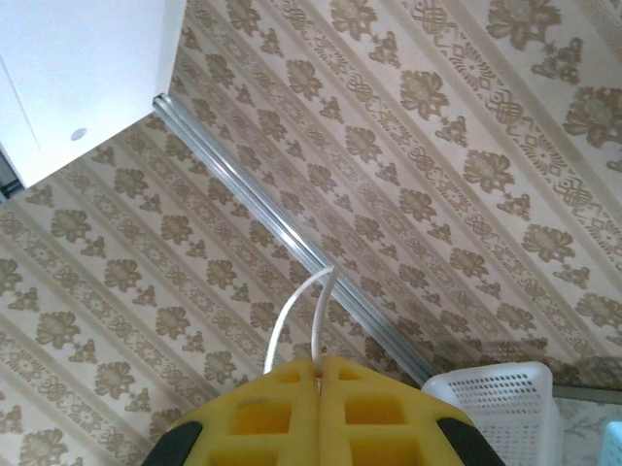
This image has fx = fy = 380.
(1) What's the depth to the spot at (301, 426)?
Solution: 2.4 in
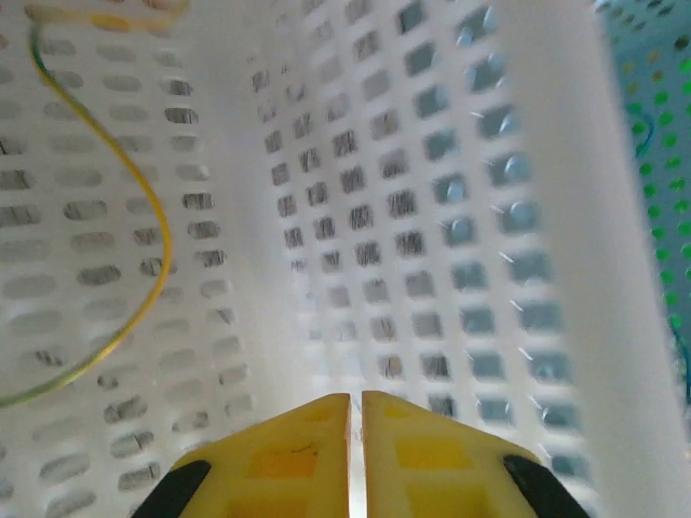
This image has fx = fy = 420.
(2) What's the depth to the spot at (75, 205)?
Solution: 4.8 in
